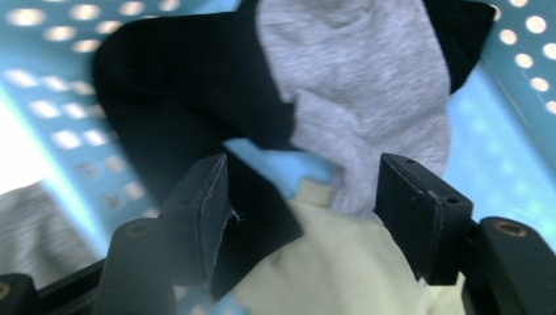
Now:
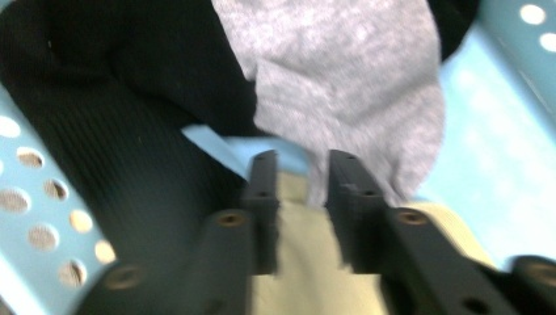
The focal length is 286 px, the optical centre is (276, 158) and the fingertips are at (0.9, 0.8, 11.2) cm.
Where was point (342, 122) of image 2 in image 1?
[366, 142]
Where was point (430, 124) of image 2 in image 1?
[438, 146]
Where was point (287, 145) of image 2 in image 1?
[316, 158]
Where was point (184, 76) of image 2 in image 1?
[230, 96]
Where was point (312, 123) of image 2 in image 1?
[341, 142]
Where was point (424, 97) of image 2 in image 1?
[434, 124]
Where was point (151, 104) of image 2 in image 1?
[200, 118]
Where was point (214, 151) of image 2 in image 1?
[251, 161]
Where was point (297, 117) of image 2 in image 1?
[329, 137]
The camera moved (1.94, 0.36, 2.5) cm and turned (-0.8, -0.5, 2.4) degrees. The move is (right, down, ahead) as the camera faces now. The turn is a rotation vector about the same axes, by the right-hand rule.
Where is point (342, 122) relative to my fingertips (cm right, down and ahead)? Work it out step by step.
Match in image 1: (366, 142)
Lens distortion: small
With the camera's turn undone = (366, 142) rotated by (0.8, 0.5, -2.4) degrees = (368, 134)
Shift in x = 368 - 342 = 26 px
Pixels from centre = 368 - 276 = 92 px
Depth = (focal length × move right - pixels from centre × move ahead) / shift = (286 × 1.94 - 92 × 2.5) / 26 = (554.84 - 230) / 26 = 324.84 / 26 = 12.5 cm
Right of the camera = (x - centre x) × depth / focal length = (342 - 276) × 12.5 / 286 = 2.9 cm
Down from the camera = (y - centre y) × depth / focal length = (122 - 158) × 12.5 / 286 = -1.6 cm
From the fingertips = (right, down, depth) - fingertips = (2.9, -1.6, 12.5) - (0.9, 0.8, 11.2) = (2.0, -2.4, 1.3) cm
Would the fingertips close on that exact spot? no
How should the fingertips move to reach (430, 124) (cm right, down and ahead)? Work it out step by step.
Match in image 1: (438, 146)
Lens distortion: small
With the camera's turn undone = (438, 146) rotated by (0.8, 0.5, -2.4) degrees = (441, 135)
Shift in x = 441 - 430 = 11 px
Pixels from centre = 441 - 276 = 165 px
Depth = (focal length × move right - pixels from centre × move ahead) / shift = (286 × 1.94 - 165 × 2.5) / 11 = (554.84 - 412.5) / 11 = 142.34 / 11 = 12.9 cm
Right of the camera = (x - centre x) × depth / focal length = (430 - 276) × 12.9 / 286 = 6.9 cm
Down from the camera = (y - centre y) × depth / focal length = (124 - 158) × 12.9 / 286 = -1.5 cm
From the fingertips = (right, down, depth) - fingertips = (6.9, -1.5, 12.9) - (0.9, 0.8, 11.2) = (6.0, -2.3, 1.7) cm
Would the fingertips close on that exact spot? no
